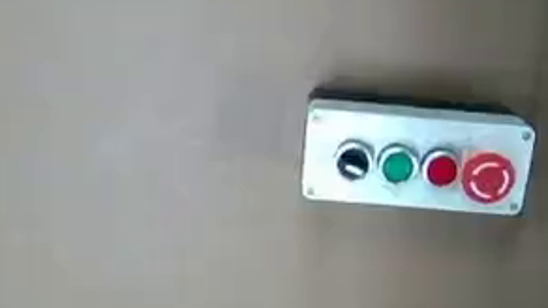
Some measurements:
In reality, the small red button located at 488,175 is 3.9cm wide.
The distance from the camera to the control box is 54.4cm.
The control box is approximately 7.7cm in width.
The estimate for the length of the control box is 17.1cm.
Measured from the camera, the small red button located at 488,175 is 53.4cm away.
